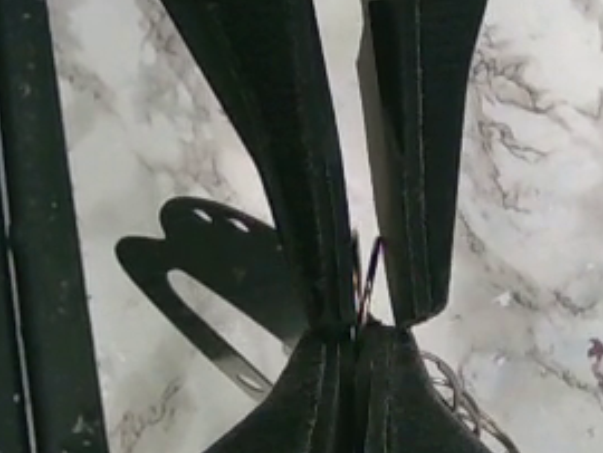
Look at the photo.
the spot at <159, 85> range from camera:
0.428 m
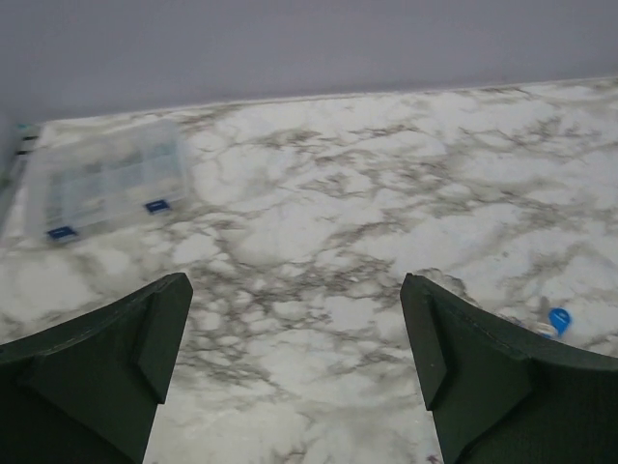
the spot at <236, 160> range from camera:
0.543 m
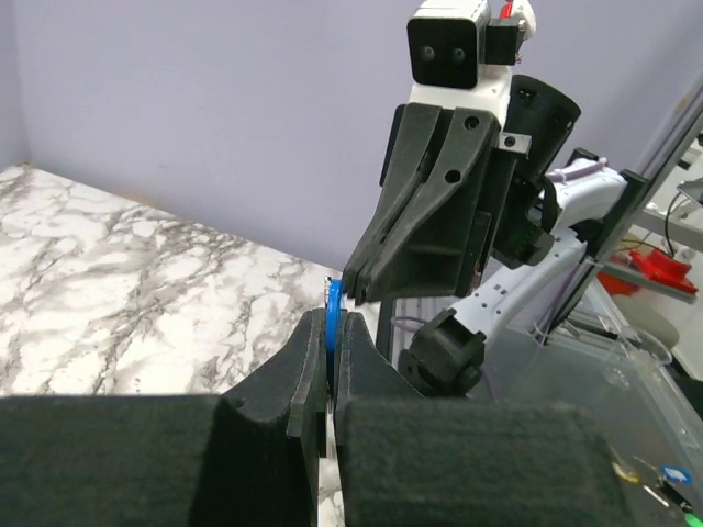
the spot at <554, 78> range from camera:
0.633 m
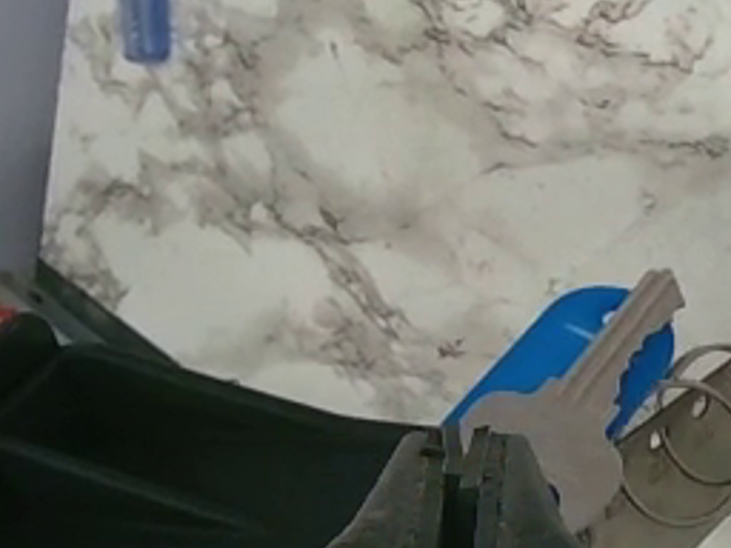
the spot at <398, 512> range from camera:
0.111 m
